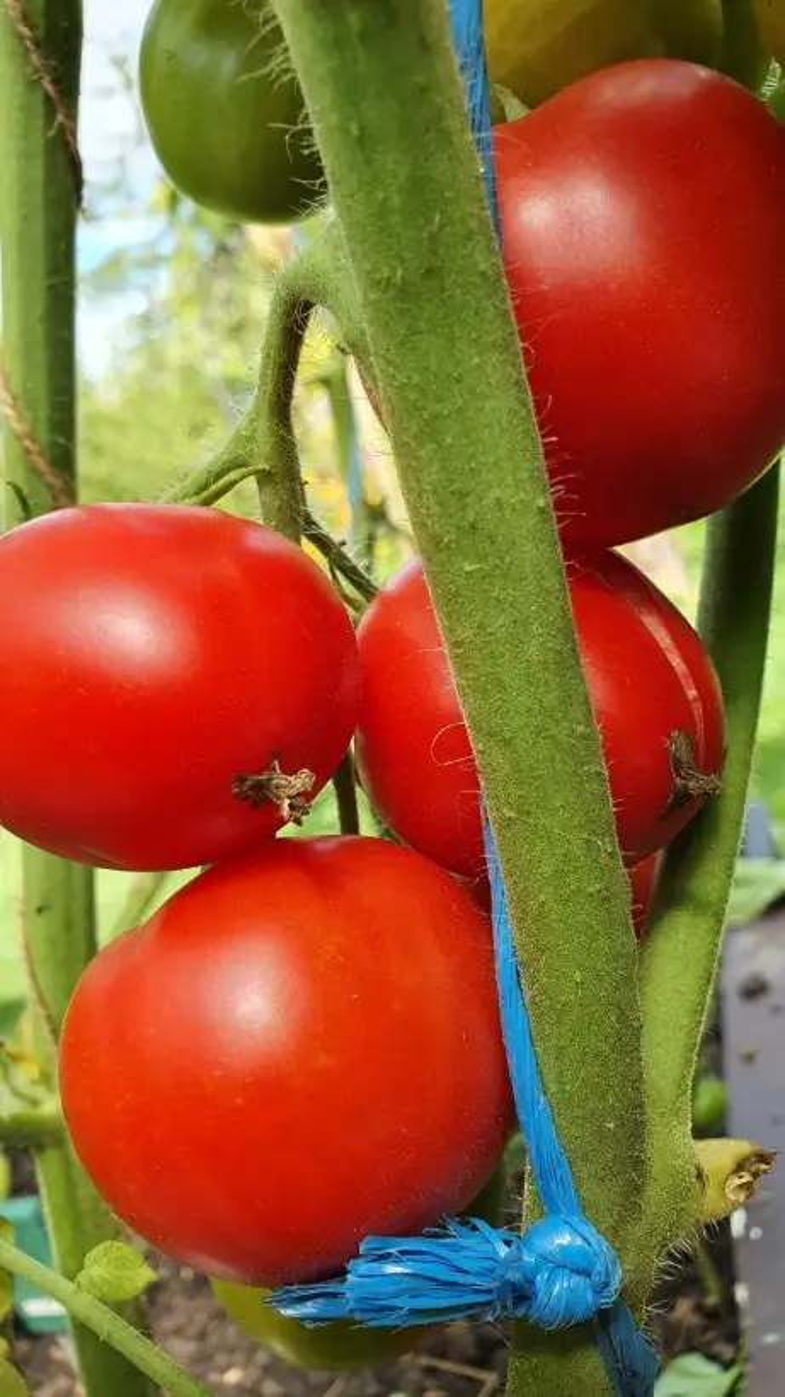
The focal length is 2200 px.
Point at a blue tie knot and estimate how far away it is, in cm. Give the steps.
Location: (559, 1273)
Opposite edges: (496, 1288), (617, 1261)
Apparent size = √((617 - 496)² + (1288 - 1261)²) = 124 px
Actual size ≈ 1.8 cm
Distance = focal length · actual size / apparent size = 2200 · 1.8 / 124 = 31.9 cm
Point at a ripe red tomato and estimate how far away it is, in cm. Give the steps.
Location: (292, 1060)
Opposite edges: (108, 1200), (482, 917)
Apparent size = √((482 - 108)² + (1200 - 917)²) = 469 px
Actual size ≈ 7.1 cm
Distance = focal length · actual size / apparent size = 2200 · 7.1 / 469 = 33.3 cm
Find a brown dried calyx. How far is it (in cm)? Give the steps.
Location: (688, 772)
Opposite edges: (673, 733), (697, 796)
Apparent size = √((697 - 673)² + (796 - 733)²) = 67 px
Actual size ≈ 1.1 cm
Distance = focal length · actual size / apparent size = 2200 · 1.1 / 67 = 36.1 cm
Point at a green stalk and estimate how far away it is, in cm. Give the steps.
Location: (702, 849)
Opposite edges: (654, 1237), (777, 467)
Apparent size = √((777 - 654)² + (1237 - 467)²) = 780 px
Actual size ≈ 13.5 cm
Distance = focal length · actual size / apparent size = 2200 · 13.5 / 780 = 38.1 cm
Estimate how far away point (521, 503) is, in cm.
29.6
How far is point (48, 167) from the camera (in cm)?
44.8
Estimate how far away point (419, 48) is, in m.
0.27
